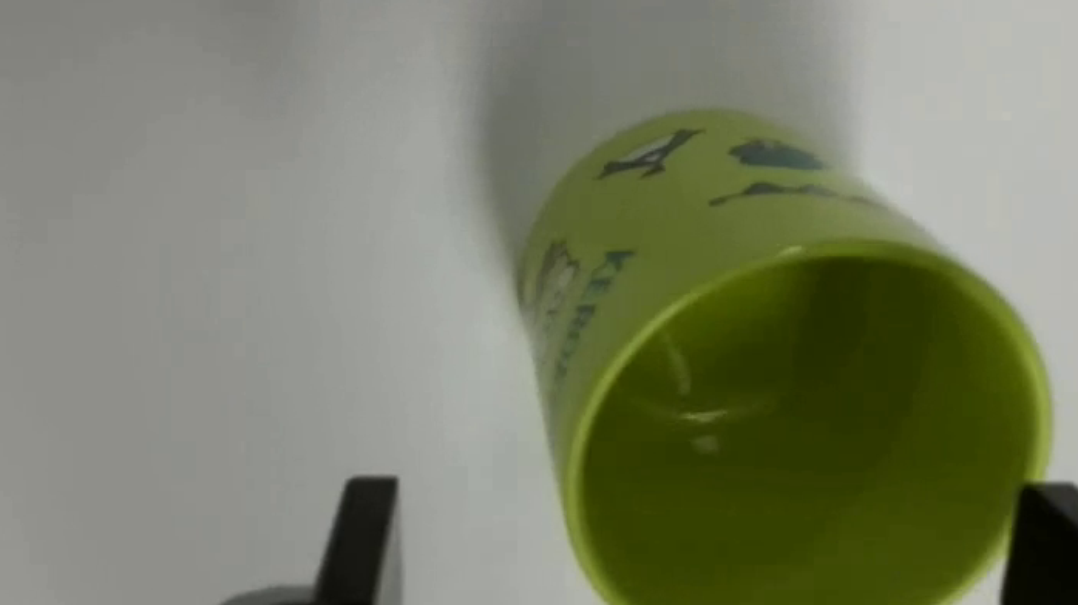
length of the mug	11.7 centimeters
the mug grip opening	8.2 centimeters
